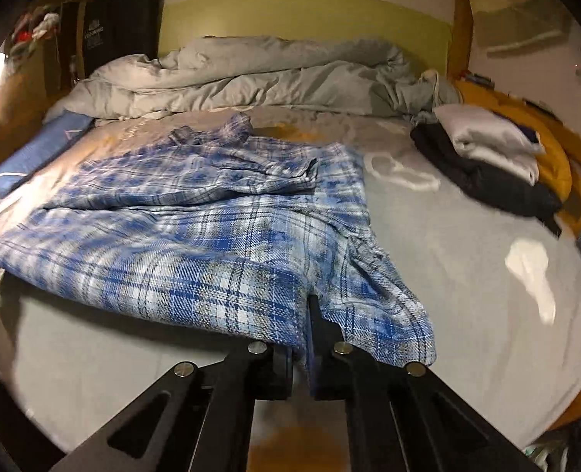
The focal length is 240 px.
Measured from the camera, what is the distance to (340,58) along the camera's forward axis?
642 millimetres

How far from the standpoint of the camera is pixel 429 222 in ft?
0.914

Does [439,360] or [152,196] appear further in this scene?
[152,196]

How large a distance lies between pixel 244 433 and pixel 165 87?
892mm

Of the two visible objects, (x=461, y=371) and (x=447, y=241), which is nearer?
(x=461, y=371)

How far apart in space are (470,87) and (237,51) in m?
0.858

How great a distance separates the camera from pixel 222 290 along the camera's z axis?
109 millimetres

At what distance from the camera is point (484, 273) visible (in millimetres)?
215

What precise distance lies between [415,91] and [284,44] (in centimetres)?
48.1

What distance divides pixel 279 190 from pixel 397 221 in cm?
15.7

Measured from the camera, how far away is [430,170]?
0.397m

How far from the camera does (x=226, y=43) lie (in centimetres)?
59.0

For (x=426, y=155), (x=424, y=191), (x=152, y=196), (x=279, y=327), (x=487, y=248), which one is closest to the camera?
(x=279, y=327)

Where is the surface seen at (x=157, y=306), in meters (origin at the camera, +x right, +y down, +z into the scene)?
(-0.070, 0.036, 0.106)

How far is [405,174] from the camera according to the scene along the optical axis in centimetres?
37.3

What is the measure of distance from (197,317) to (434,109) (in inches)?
24.00

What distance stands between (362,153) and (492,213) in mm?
276

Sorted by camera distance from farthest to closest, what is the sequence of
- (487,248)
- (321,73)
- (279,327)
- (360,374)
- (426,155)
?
(321,73), (426,155), (487,248), (279,327), (360,374)

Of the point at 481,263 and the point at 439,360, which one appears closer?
the point at 439,360

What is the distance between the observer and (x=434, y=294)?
0.202 meters

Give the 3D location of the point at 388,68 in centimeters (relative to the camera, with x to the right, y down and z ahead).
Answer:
(40.1, -69.9, 74.1)

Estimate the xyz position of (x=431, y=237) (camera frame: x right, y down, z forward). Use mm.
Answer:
(175, 1, 258)

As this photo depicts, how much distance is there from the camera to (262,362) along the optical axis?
0.245 feet
